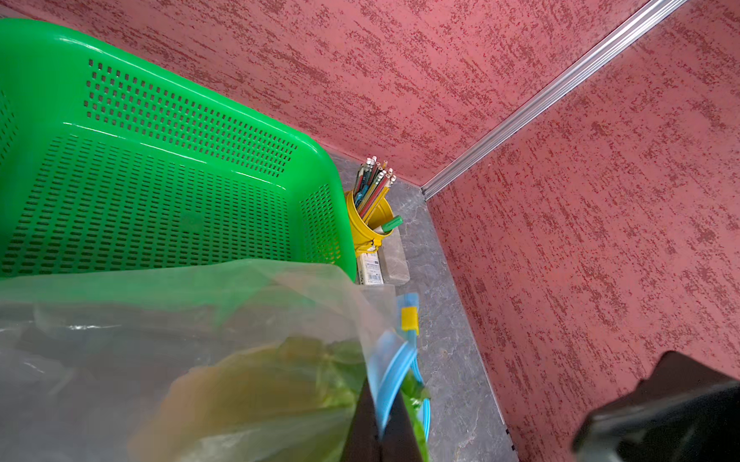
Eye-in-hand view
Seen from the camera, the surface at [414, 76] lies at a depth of 584 mm.
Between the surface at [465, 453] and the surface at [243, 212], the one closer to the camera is the surface at [243, 212].
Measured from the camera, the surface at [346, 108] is 612 mm away.
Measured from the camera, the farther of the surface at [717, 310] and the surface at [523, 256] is the surface at [523, 256].
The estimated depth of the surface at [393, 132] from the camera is 709 mm.
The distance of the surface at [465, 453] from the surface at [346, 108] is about 674 mm.
